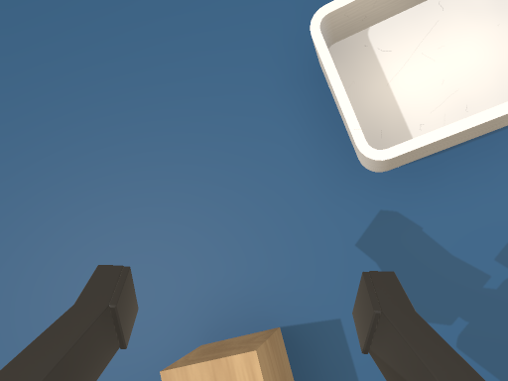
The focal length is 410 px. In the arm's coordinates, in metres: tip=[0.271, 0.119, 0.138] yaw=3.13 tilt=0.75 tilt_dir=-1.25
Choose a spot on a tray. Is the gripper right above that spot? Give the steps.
Tray: at (414, 73)
Spot straight below the gripper: (300, 267)
Gap right in the image ≈ 0.068 m
Gap up in the image ≈ 0.118 m
Image right, in the arm's axes = (cos(yaw), sin(yaw)) = (cos(3.13), sin(3.13)) = (-1.000, 0.012)
Image up, in the arm's axes = (-sin(yaw), cos(yaw)) = (-0.012, -1.000)
Move = gap right × image right + gap up × image up = 0.068 × (-1.000, 0.012) + 0.118 × (-0.012, -1.000) = (-0.069, -0.117) m
Target = tip + move = (0.271, 0.119) + (-0.069, -0.117) = (0.202, 0.002) m
Distance to move = √((-0.069)² + (-0.117)²) = 0.136 m
Lined up (within 0.02 m)? 0.136 ≥ 0.02, so no
